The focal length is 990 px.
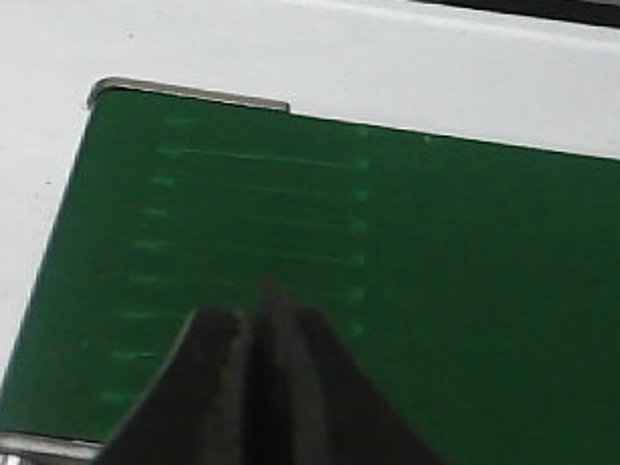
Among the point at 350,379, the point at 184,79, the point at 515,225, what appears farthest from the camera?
the point at 184,79

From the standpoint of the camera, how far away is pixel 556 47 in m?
0.547

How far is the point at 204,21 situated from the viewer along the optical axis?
1.719ft

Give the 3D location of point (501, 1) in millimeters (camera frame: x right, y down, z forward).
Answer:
(109, -132, 564)

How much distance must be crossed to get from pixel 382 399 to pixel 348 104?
41.2 cm

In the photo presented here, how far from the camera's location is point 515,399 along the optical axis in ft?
1.082

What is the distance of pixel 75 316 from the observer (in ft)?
1.069

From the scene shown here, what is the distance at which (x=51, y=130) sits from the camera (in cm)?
46.1

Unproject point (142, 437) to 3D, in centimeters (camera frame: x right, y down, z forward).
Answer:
(-1.5, 1.8, 8.7)

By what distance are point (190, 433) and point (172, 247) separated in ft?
0.862

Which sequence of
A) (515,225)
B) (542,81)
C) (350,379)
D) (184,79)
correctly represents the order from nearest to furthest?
1. (350,379)
2. (515,225)
3. (184,79)
4. (542,81)

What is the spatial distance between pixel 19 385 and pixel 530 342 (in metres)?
0.168

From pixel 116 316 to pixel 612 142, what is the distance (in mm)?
291

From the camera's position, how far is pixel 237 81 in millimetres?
499

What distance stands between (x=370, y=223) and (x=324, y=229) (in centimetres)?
1.8

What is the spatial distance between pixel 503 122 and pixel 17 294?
10.02 inches

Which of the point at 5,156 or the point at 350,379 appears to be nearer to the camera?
the point at 350,379

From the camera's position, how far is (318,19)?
537 millimetres

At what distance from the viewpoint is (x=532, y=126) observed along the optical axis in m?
0.508

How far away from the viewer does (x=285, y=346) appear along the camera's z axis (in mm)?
107

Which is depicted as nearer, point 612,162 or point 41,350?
point 41,350

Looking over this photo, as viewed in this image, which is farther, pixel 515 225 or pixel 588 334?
pixel 515 225

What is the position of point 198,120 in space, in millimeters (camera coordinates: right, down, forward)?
(-44, -44, 384)
